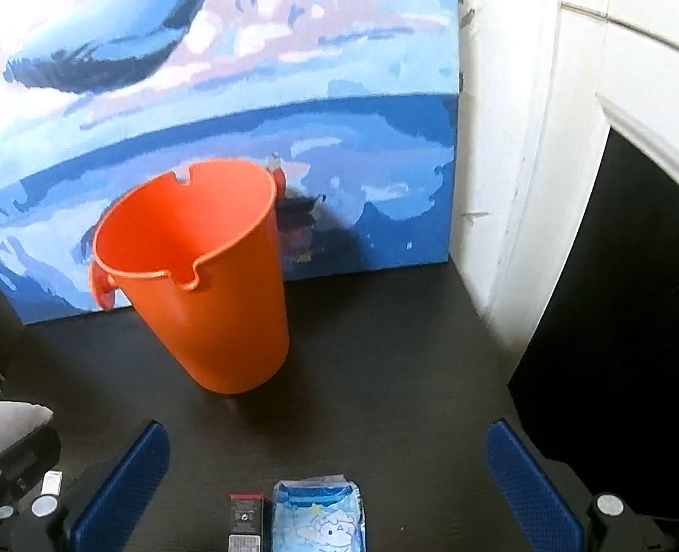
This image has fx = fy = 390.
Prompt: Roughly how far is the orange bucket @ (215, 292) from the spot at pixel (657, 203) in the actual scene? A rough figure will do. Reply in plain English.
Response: Straight-line distance, the orange bucket @ (215, 292) to the spot at pixel (657, 203): 287 mm.

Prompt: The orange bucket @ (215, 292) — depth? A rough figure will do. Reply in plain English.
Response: The distance between the lens and the orange bucket @ (215, 292) is 204 mm.

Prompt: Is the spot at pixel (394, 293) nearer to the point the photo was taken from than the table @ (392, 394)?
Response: no

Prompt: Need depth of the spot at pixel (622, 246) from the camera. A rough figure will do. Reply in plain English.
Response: From the lens, the spot at pixel (622, 246) is about 241 mm away.

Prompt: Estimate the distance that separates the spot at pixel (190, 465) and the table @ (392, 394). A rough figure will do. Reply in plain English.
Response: The direct distance between the spot at pixel (190, 465) and the table @ (392, 394) works out to 161 mm.

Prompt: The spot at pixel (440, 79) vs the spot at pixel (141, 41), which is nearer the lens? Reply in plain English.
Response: Of the spot at pixel (141, 41) and the spot at pixel (440, 79), the one nearer the lens is the spot at pixel (141, 41).

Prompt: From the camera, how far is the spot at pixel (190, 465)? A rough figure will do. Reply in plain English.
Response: The camera sees the spot at pixel (190, 465) at a depth of 246 mm.

